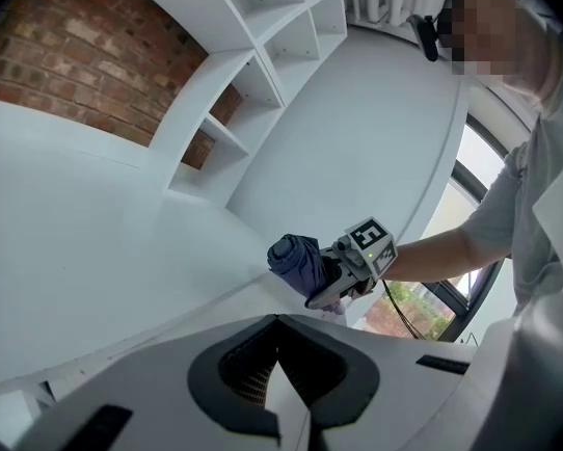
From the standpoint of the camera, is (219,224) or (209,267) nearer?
(209,267)

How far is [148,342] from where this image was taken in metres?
0.08

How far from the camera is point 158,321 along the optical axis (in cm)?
10.6

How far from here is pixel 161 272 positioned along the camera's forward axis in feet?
0.52

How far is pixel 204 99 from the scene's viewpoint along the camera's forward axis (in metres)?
0.35

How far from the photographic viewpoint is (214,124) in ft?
1.30

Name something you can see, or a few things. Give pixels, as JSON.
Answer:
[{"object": "dark-framed window", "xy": [422, 306]}]

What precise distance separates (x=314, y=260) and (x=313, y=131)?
35.53 inches

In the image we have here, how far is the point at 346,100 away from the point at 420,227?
85.4cm

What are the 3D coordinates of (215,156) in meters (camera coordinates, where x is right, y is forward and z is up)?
(-0.297, 0.657, 0.321)

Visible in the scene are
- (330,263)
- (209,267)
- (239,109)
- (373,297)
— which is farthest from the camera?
(373,297)

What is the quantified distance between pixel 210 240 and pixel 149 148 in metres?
0.45

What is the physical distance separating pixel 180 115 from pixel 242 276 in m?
0.51

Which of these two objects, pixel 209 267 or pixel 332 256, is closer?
pixel 209 267

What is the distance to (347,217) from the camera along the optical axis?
2.577 ft

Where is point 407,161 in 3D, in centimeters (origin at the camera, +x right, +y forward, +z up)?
(68.8, 70.7, 36.0)

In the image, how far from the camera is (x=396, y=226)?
714mm

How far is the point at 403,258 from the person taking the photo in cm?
27.1
